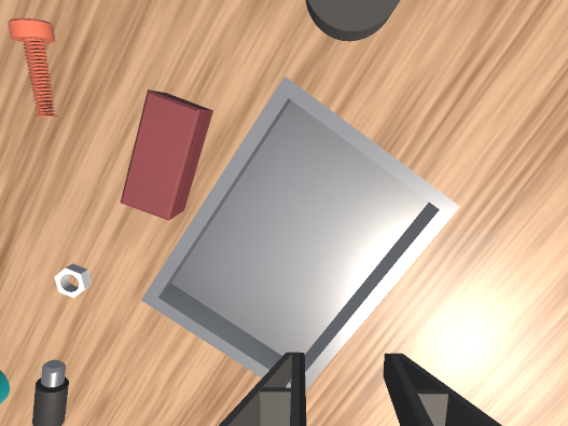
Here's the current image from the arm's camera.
Query: How far does the arm still need to advance before the fingertips are even with the bolt @ (36,58) in centimetres?
Result: Approx. 11.7 centimetres
Query: does the gripper need to shift right to line up with the plug @ (51,398)
True or false?
Result: False
Query: Would the jaws have to travel up or down in the wrist-cam image to be aimed directly at the block @ (165,154)?
Result: Up
Query: gap between jaw tips and the tray @ (296,238) in centimetres?
Result: Approx. 12.4 centimetres
